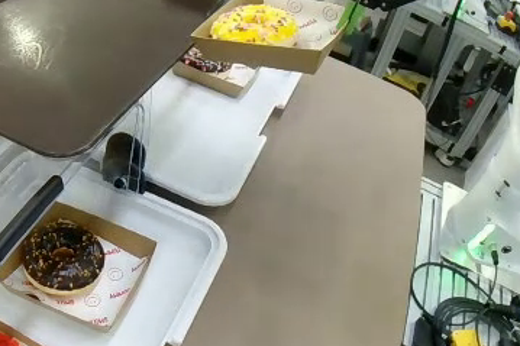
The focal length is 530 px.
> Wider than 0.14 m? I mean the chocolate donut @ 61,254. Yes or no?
no
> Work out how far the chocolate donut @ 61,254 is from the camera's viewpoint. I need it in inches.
22.5 in
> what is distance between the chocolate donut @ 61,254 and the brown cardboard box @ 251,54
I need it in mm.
295 mm
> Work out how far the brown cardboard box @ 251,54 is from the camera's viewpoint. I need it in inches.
19.8 in
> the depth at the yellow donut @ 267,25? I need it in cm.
51.3 cm
